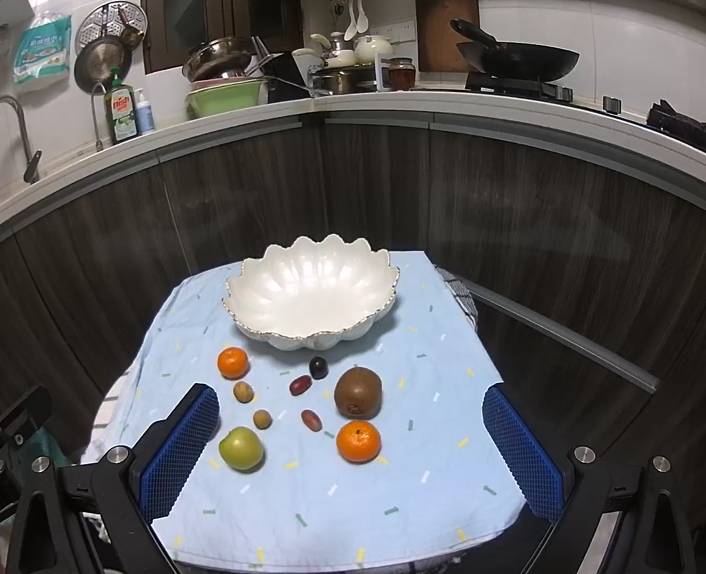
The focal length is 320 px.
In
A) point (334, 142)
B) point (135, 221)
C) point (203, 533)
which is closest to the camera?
point (203, 533)

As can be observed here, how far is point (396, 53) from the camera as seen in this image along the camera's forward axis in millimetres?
1076

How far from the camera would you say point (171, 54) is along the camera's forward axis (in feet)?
2.836

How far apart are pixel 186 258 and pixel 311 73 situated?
0.991m

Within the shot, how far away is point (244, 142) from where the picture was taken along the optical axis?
2.345ft

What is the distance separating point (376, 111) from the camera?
65.1cm

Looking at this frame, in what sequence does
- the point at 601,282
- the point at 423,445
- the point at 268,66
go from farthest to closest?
the point at 268,66 > the point at 601,282 > the point at 423,445

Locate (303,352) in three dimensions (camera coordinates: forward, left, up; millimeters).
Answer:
(470, 74, -98)

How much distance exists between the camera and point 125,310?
2.169 ft

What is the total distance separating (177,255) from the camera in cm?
71.3

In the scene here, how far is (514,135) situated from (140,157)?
2.449ft

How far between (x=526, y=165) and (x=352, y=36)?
3.503ft

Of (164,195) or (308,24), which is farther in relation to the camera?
(308,24)

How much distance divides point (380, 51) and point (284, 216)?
0.777 meters

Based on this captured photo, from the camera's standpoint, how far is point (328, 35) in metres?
1.146

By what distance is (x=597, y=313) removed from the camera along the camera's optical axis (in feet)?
1.476

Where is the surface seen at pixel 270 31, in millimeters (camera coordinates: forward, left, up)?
(1093, 373, 1162)

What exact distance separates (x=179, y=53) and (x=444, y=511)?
1.518 meters

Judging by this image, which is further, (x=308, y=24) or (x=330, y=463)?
(x=308, y=24)

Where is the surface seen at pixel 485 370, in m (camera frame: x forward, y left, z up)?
(0.401, -0.179, -0.112)

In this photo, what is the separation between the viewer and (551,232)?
1.548ft

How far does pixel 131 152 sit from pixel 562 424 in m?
1.139

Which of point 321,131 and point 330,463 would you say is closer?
point 330,463
